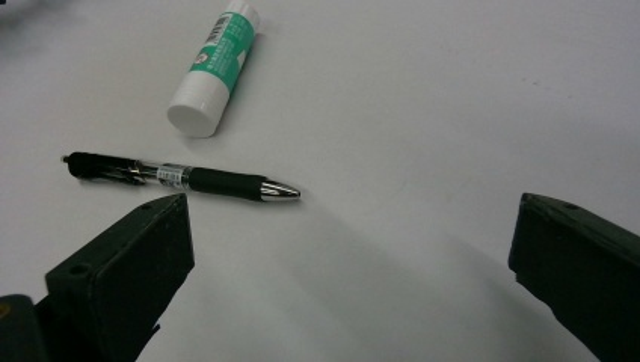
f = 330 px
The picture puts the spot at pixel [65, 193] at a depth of 18 cm.
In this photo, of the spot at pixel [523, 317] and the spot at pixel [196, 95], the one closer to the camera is the spot at pixel [523, 317].
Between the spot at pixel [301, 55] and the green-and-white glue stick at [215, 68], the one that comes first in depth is the green-and-white glue stick at [215, 68].
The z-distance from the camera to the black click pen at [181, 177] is 16 cm.
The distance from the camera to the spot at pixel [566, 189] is 12 cm.
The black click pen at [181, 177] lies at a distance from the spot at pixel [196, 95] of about 4 cm.
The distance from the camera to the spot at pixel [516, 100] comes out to 15 cm.
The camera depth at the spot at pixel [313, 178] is 15 cm.
